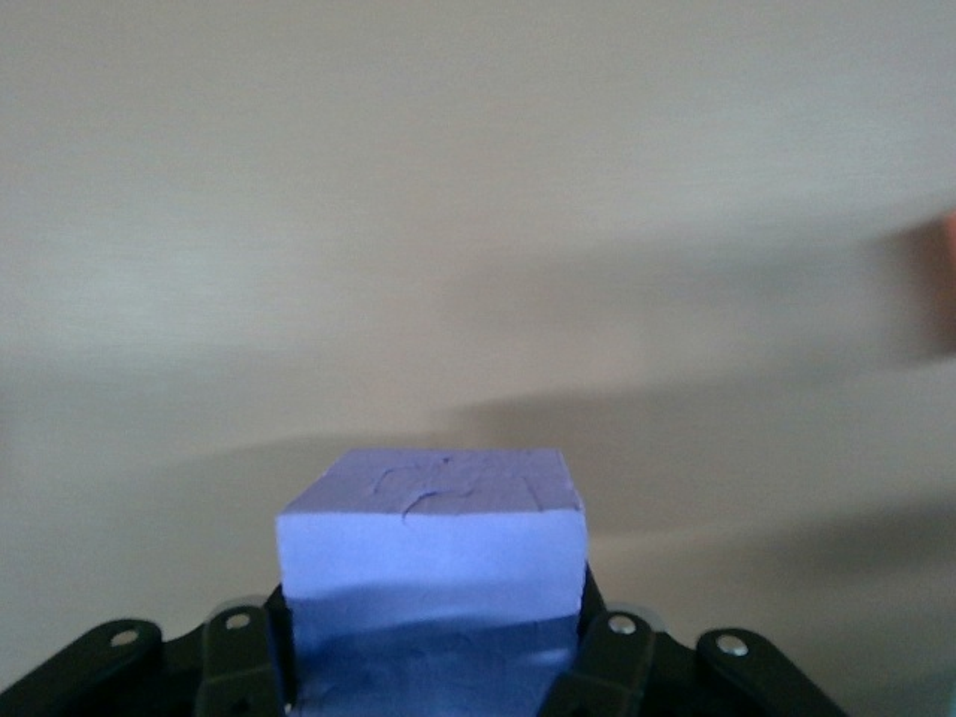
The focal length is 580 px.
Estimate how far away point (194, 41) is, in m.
0.22
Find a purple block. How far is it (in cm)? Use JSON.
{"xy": [433, 563], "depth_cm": 11.2}
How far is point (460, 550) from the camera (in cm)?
11.2
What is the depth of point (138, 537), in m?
0.24
